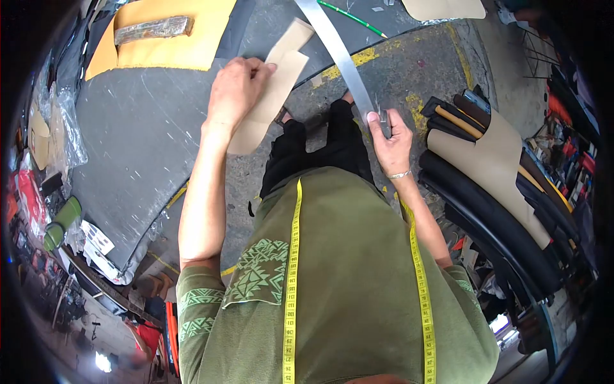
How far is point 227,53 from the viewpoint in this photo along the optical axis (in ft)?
0.849

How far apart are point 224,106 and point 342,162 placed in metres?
0.397

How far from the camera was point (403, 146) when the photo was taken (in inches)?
11.82

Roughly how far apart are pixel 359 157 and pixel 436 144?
3.511ft

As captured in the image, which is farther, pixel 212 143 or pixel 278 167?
pixel 278 167

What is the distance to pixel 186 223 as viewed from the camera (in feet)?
0.836

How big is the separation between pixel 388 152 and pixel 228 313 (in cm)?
33.6

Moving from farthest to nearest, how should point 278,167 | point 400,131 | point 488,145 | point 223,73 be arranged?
point 488,145 > point 278,167 > point 400,131 > point 223,73

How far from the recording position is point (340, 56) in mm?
228

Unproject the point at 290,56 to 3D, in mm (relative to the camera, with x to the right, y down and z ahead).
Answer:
(-33, -243, 264)

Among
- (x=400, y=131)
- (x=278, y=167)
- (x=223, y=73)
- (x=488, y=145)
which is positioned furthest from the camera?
(x=488, y=145)

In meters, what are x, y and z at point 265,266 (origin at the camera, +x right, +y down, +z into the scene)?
(-0.054, 0.077, 0.220)

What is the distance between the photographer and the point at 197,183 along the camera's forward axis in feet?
0.790

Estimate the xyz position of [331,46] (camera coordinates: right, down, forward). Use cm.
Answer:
(2.9, -21.8, 21.4)

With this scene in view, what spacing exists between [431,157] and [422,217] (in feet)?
4.325

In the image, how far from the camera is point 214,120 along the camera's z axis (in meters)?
0.217

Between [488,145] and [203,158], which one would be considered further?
[488,145]

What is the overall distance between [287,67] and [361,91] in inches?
5.23

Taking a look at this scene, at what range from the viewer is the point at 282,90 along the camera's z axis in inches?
12.44

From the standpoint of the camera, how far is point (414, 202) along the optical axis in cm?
33.6

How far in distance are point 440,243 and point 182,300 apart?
474mm

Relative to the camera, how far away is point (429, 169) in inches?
54.44
